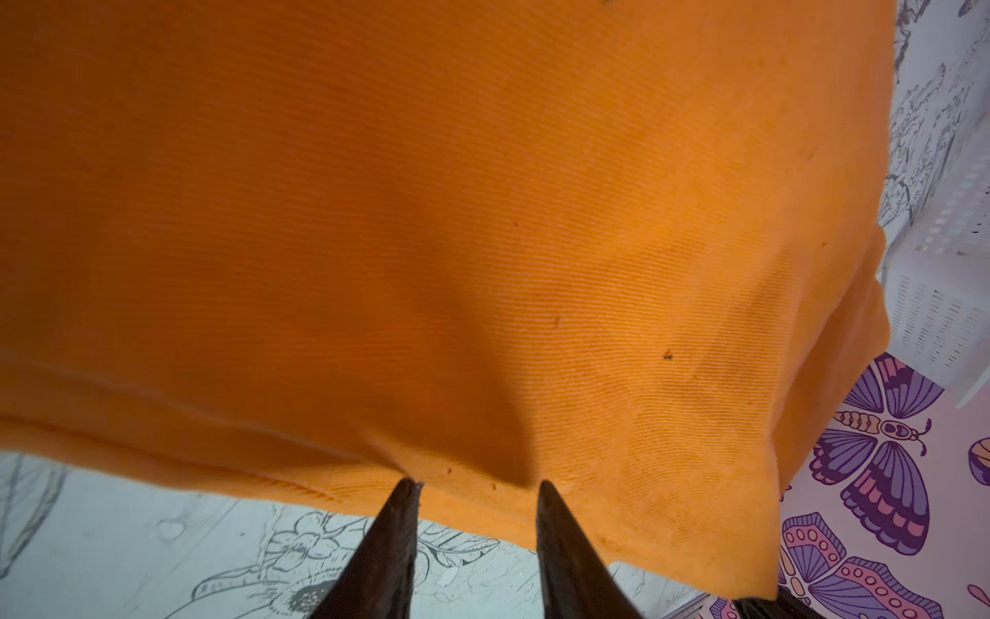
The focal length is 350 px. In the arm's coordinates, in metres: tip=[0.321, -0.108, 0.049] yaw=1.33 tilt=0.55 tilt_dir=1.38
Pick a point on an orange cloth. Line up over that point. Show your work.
Orange cloth: at (575, 158)
Where the gripper would land: (453, 459)
Offset right in the picture ≈ 0.023 m
Offset up in the picture ≈ 0.081 m
Picture right, in the arm's axes = (cos(yaw), sin(yaw)) = (cos(1.33), sin(1.33)) = (0.238, 0.971)
Picture up, in the arm's axes = (-sin(yaw), cos(yaw)) = (-0.971, 0.238)
Move = offset right × picture right + offset up × picture up = 0.023 × (0.238, 0.971) + 0.081 × (-0.971, 0.238) = (-0.073, 0.042) m
Target = tip + move = (0.321, -0.108) + (-0.073, 0.042) = (0.248, -0.066) m
Length of the move = √((-0.073)² + 0.042²) = 0.084 m
Lined up before the move (within 0.02 m)? 0.084 ≥ 0.02, so no
